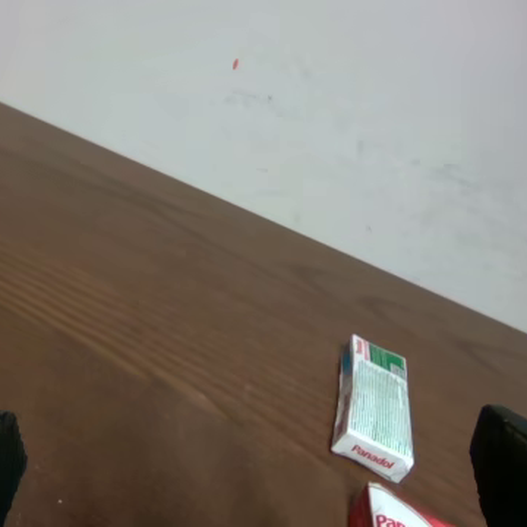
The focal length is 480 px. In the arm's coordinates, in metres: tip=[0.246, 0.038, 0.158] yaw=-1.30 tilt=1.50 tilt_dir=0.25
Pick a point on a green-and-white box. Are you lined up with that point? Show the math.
Green-and-white box: at (374, 416)
Spot straight below the gripper: below the image
Gap right in the image ≈ 0.150 m
Gap up in the image ≈ 0.167 m
Image right, in the arm's axes = (cos(yaw), sin(yaw)) = (cos(-1.30), sin(-1.30)) = (0.267, -0.964)
Image up, in the arm's axes = (-sin(yaw), cos(yaw)) = (0.964, 0.267)
Move = gap right × image right + gap up × image up = 0.150 × (0.267, -0.964) + 0.167 × (0.964, 0.267) = (0.201, -0.100) m
Goal = tip + move = (0.246, 0.038) + (0.201, -0.100) = (0.447, -0.062) m
Distance to move = √(0.201² + (-0.100)²) = 0.225 m
Lined up (within 0.02 m)? 0.225 ≥ 0.02, so no
